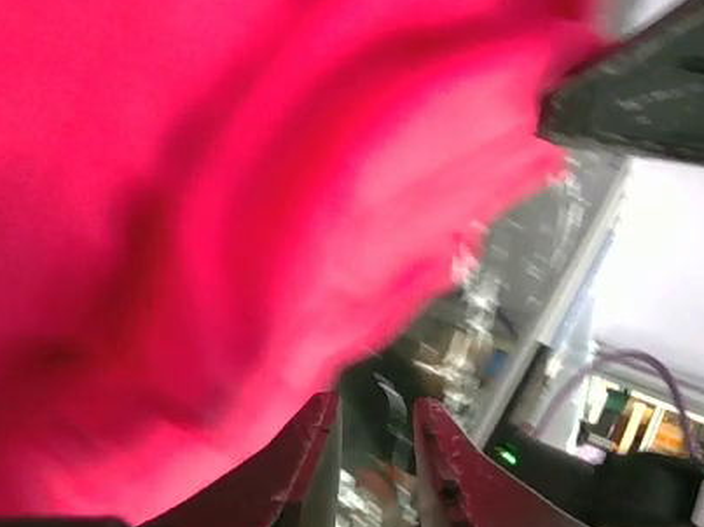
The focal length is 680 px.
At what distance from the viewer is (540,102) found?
186mm

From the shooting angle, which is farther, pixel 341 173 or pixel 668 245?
pixel 668 245

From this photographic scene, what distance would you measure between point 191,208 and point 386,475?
0.738 feet

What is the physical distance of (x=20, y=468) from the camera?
0.403 ft

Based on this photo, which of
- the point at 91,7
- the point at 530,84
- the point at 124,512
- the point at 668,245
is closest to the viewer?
the point at 91,7

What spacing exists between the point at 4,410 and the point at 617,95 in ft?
0.526

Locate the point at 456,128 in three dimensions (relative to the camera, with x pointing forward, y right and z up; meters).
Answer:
(0.169, 0.026, 0.033)

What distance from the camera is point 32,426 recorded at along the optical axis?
123 millimetres

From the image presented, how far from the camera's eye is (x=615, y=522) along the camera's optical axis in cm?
40.8

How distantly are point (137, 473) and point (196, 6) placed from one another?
92 mm

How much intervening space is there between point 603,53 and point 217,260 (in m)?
0.124

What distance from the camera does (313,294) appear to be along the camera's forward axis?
0.150 m

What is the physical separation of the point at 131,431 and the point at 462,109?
10.5cm

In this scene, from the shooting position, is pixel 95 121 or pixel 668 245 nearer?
pixel 95 121

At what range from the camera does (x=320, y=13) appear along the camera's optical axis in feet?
0.473

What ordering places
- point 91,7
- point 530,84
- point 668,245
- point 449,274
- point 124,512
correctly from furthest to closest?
1. point 668,245
2. point 449,274
3. point 530,84
4. point 124,512
5. point 91,7

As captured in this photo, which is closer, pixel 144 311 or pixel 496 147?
pixel 144 311

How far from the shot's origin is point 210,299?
0.425 ft

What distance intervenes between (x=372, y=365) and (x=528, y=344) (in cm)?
25.8

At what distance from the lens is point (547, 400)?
57.1 cm

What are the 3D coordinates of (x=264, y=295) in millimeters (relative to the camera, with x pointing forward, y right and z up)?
(139, -17, -7)

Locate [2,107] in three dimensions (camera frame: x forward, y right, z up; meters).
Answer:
(0.105, -0.052, 0.023)

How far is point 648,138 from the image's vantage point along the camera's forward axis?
0.599 ft
